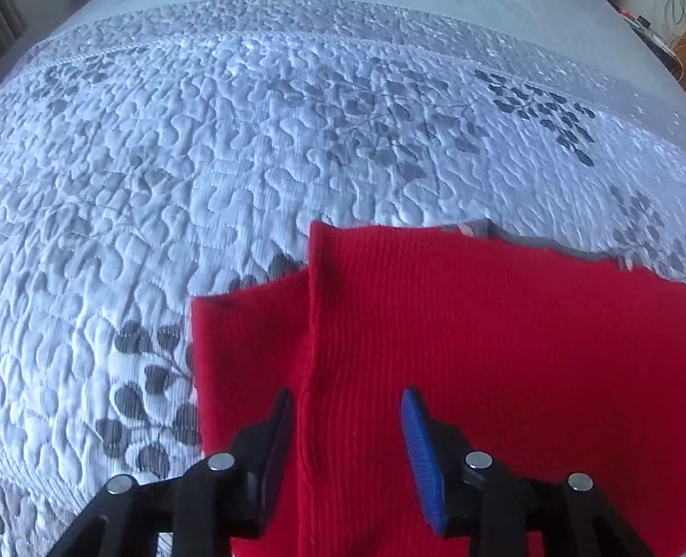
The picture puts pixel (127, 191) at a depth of 23.0 centimeters.
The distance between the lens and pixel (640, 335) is 20.9 centimeters.
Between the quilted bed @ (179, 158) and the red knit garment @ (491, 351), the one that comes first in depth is the red knit garment.
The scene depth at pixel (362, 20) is 39.1 centimeters.
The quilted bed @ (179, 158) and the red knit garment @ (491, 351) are 26.9 centimeters apart.
